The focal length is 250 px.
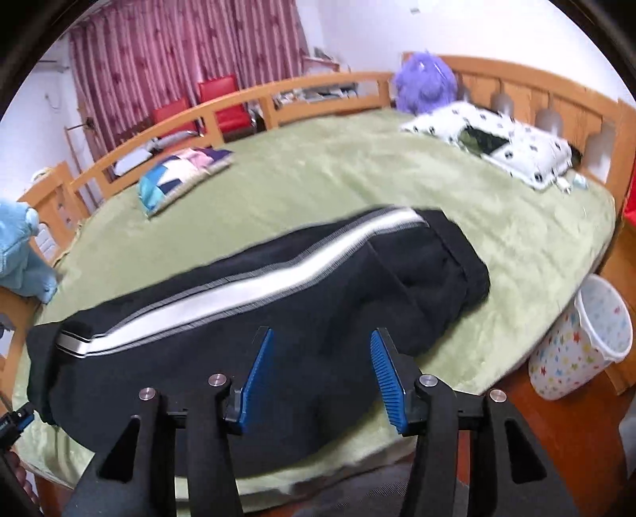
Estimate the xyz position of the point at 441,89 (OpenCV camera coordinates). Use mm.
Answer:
(551, -849, 813)

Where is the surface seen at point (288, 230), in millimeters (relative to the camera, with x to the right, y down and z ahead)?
(-61, -73, 426)

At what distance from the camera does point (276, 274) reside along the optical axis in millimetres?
310

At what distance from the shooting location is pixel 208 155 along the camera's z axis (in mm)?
701

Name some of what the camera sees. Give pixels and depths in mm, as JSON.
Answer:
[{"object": "green bed cover", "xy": [398, 167], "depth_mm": 560}]

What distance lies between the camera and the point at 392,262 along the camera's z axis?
0.246 m

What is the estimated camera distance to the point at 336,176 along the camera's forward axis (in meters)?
0.560

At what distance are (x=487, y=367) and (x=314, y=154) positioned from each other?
71.8 centimetres

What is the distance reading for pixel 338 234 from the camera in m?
0.313

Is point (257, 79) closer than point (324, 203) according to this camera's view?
No

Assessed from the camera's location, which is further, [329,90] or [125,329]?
[329,90]

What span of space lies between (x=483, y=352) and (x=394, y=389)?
21.2cm

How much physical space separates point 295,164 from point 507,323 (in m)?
0.648

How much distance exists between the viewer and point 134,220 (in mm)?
635

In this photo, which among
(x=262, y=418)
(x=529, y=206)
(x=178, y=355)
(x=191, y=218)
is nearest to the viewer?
(x=262, y=418)

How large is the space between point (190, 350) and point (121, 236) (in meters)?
0.615

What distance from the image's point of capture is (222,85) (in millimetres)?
1575

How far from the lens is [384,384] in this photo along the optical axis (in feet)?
0.300
